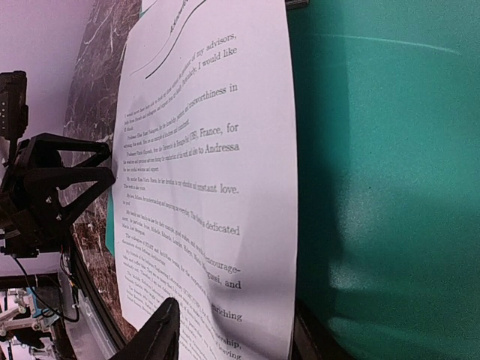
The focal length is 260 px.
Identify whether the sheet @ (202, 188) is left or right of the gripper in the image.

left

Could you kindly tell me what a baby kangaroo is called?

A joey

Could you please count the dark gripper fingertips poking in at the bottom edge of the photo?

Two fingertips.

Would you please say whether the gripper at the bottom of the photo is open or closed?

It is open.

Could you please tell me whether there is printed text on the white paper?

Yes, the white paper has printed text on it.

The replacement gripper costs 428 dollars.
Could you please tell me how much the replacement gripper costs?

428 dollars

